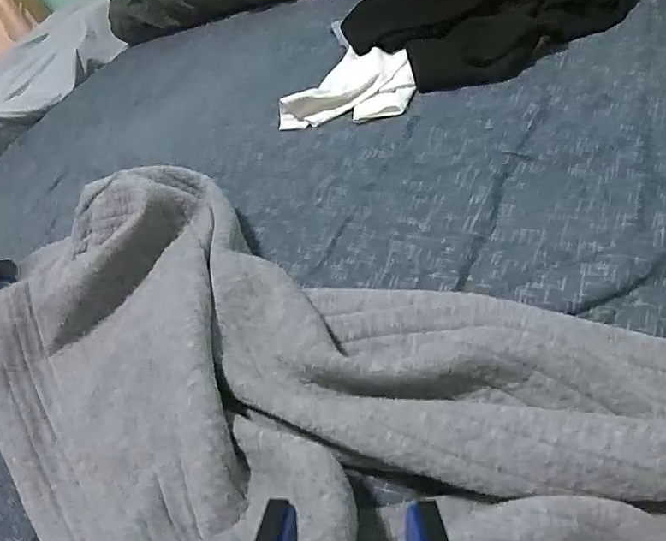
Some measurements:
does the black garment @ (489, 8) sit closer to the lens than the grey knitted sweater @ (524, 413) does no
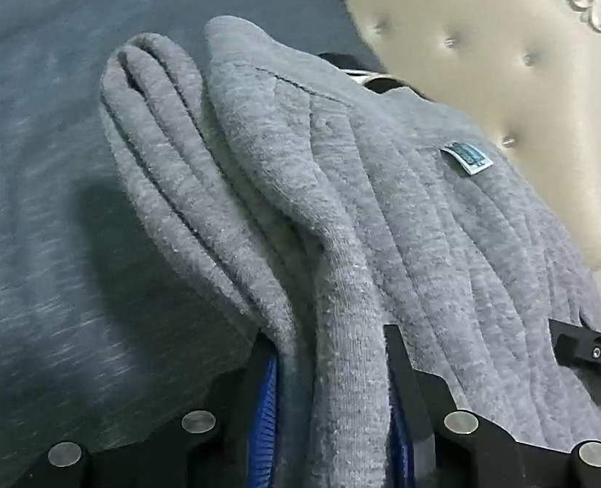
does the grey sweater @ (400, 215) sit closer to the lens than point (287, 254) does no
